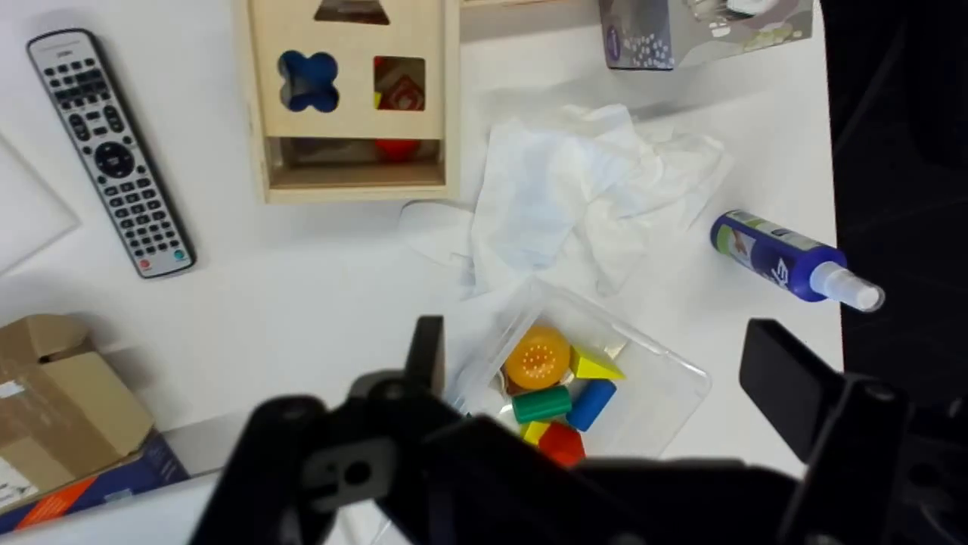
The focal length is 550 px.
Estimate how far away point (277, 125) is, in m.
0.373
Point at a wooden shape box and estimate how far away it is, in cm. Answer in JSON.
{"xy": [347, 170], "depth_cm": 42.5}
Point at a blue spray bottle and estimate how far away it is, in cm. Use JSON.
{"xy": [786, 256], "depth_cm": 47.7}
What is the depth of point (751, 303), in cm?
64.0
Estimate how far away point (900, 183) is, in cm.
164.5
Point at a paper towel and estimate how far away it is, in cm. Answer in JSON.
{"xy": [567, 189], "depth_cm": 51.0}
